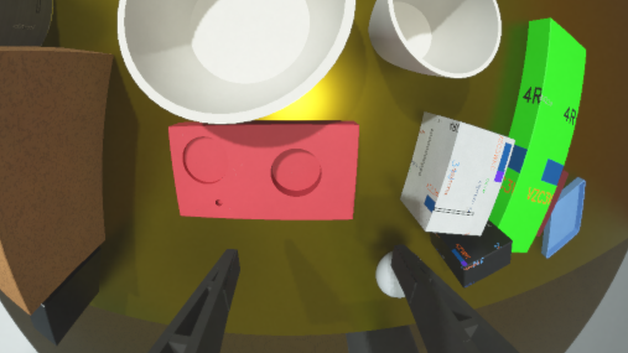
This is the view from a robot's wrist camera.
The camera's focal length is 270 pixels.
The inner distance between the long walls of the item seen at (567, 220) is 7 centimetres.
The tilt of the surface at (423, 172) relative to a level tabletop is 90°.
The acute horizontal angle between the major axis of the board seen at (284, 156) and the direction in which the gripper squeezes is 0°.
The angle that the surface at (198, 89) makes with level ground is 75°.
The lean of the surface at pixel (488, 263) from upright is 89°.
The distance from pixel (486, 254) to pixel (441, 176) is 7 centimetres.
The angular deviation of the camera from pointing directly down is 20°.
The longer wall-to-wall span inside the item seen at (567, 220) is 8 centimetres.
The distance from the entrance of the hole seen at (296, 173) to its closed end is 1 centimetre.
